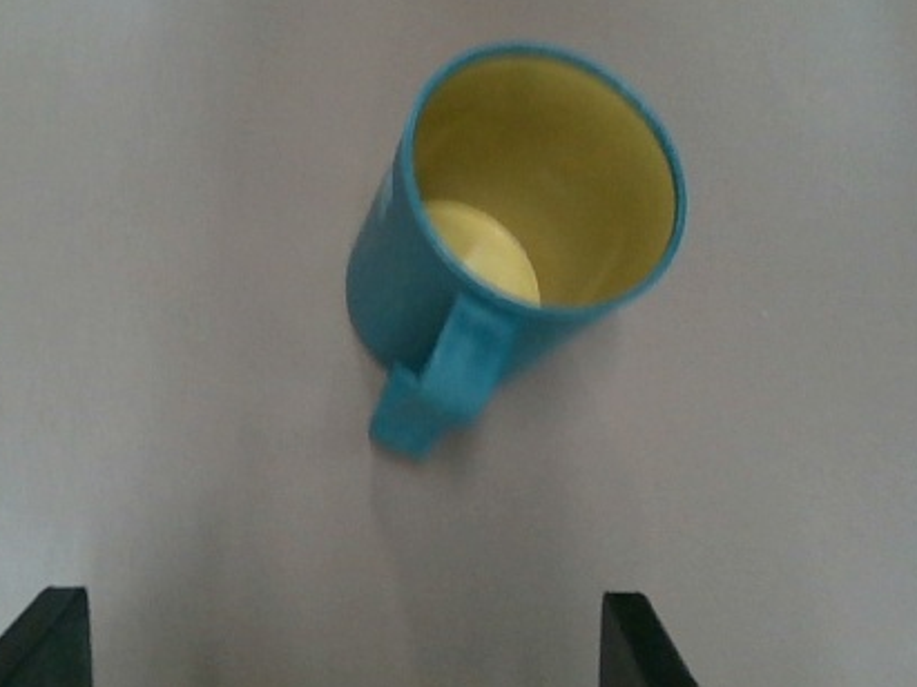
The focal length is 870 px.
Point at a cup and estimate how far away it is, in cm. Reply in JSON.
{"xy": [532, 199], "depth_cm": 29.7}
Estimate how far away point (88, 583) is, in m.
0.25
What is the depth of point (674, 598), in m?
0.29
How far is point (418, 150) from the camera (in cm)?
27.1
